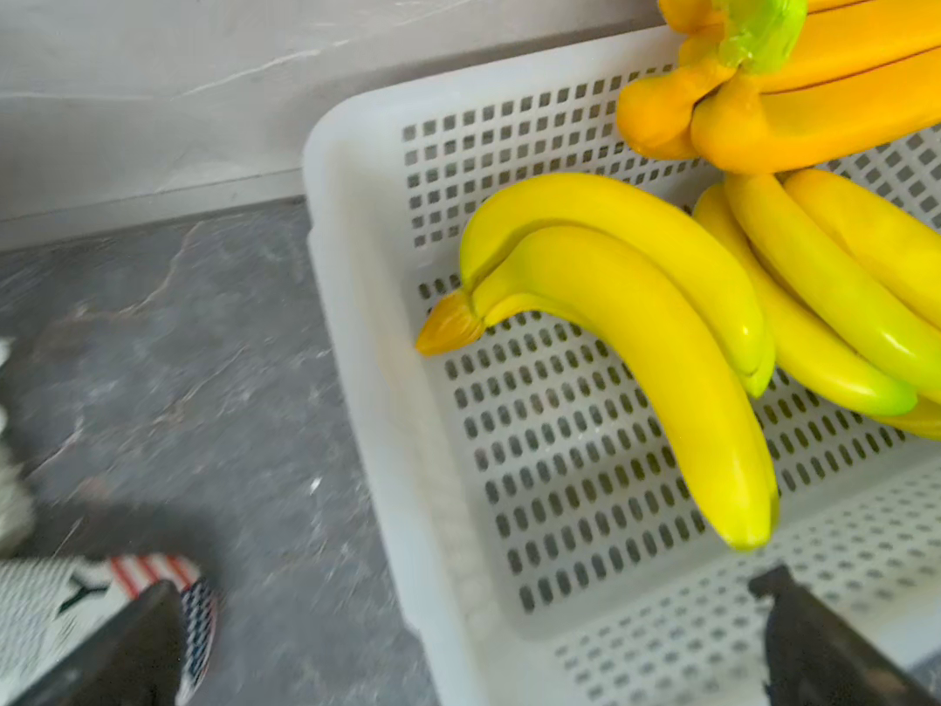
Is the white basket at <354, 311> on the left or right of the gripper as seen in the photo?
left
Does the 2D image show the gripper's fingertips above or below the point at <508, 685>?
above
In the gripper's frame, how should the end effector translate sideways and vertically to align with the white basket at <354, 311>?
0.051 meters left, 0.023 meters down
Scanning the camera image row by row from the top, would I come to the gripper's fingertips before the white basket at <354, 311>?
no
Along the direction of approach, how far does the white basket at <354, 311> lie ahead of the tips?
~0.128 meters
